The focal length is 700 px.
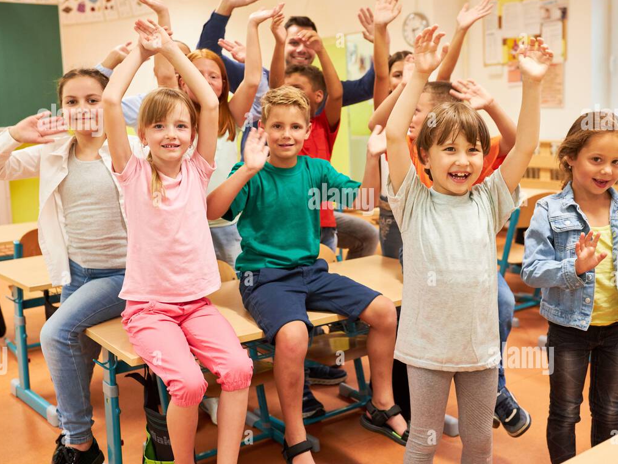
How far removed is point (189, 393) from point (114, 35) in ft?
22.2

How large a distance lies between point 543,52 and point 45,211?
5.45 feet

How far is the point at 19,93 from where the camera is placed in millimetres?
6828

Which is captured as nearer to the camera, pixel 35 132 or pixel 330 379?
pixel 35 132

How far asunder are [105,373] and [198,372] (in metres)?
0.34

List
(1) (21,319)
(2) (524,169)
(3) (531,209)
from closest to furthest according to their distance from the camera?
(2) (524,169), (1) (21,319), (3) (531,209)

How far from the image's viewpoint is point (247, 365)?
6.50 feet

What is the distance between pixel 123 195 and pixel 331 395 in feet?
4.83

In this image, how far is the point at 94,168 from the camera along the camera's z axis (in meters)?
2.38

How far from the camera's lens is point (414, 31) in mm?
6393

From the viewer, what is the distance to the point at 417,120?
2.39 metres

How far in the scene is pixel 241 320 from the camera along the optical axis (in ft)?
7.16

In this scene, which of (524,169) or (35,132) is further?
(35,132)

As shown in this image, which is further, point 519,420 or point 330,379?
point 330,379

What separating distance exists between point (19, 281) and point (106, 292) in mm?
610

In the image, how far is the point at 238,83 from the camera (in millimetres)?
3118

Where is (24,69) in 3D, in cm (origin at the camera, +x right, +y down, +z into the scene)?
(-274, -157, 683)

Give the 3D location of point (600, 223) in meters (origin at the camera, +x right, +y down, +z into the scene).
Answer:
(0.81, -0.02, 1.90)

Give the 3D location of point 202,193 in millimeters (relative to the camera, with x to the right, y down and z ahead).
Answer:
(-326, -117, 2157)

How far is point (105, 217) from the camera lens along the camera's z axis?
2378mm

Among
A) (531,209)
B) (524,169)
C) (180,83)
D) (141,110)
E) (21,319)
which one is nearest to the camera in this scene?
(524,169)

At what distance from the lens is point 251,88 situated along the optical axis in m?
2.55

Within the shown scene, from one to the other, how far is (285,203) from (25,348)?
1.55m
